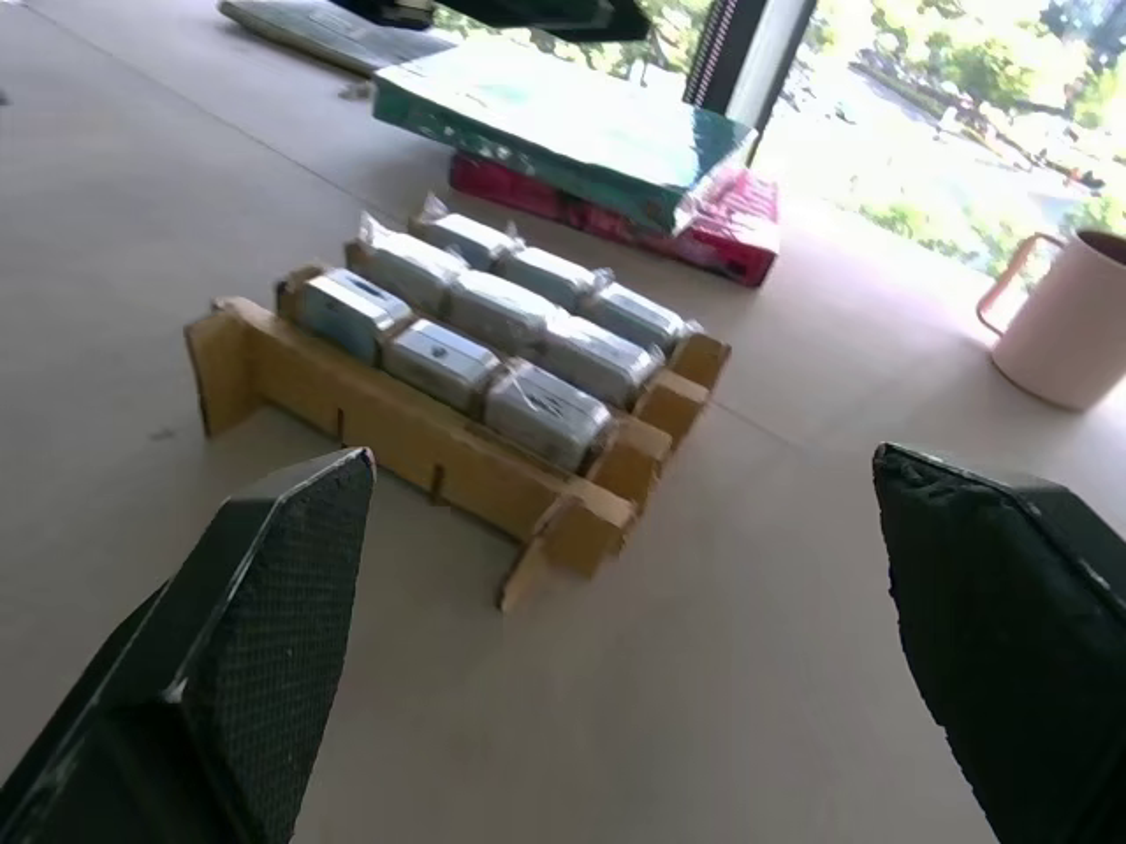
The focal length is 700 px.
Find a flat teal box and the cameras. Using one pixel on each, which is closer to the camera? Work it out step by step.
Flat teal box: pixel (563, 116), depth: about 48.4 cm
Cameras: pixel (504, 319), depth: about 29.1 cm
Comparison: 29.1 < 48.4
Closer: cameras
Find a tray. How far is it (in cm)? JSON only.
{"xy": [396, 429], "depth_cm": 26.2}
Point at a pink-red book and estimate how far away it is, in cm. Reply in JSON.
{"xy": [746, 232], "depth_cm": 47.1}
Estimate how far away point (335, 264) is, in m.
0.386
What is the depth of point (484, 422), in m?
0.265
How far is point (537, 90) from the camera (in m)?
0.512
